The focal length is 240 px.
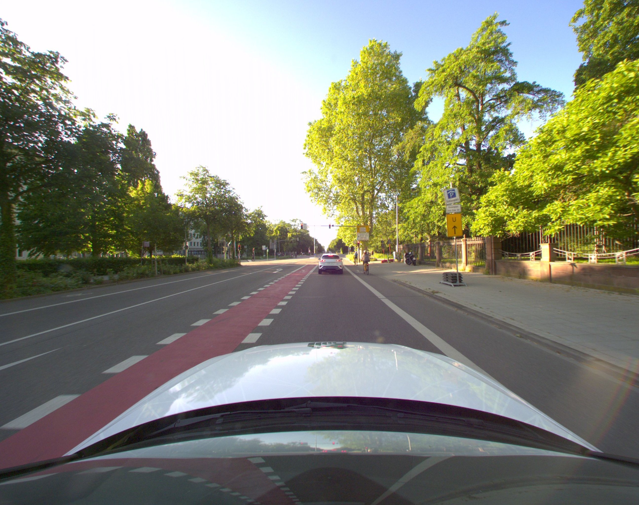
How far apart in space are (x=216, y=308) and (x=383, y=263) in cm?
2264

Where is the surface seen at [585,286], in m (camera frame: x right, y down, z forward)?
(8.54, 1.15, 7.81)

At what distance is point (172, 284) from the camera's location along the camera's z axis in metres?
13.4

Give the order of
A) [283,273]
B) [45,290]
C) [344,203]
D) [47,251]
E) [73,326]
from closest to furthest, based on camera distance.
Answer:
[73,326]
[45,290]
[283,273]
[47,251]
[344,203]

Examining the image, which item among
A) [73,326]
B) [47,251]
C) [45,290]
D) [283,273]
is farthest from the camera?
[47,251]

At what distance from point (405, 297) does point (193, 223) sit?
977 inches

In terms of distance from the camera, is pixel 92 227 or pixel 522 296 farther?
pixel 92 227

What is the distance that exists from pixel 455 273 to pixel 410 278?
9.98 feet

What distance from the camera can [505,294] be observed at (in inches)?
288

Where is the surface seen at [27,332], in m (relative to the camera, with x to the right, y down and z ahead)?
(-6.20, 1.68, 4.99)

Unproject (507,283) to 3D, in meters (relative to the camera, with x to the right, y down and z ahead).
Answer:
(7.12, 1.23, 9.27)

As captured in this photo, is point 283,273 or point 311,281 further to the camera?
point 283,273

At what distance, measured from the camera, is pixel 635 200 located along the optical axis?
6141 millimetres

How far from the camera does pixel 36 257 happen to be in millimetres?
16137

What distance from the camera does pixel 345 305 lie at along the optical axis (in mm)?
6925

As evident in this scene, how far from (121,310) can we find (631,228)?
17224mm

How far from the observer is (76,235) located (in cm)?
2362

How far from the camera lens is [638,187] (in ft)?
20.4

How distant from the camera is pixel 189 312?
20.8 feet

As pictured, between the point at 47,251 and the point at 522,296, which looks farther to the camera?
the point at 47,251

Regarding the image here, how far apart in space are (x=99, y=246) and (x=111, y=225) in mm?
4142

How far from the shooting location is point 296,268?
23.9m

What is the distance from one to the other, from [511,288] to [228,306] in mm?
9268
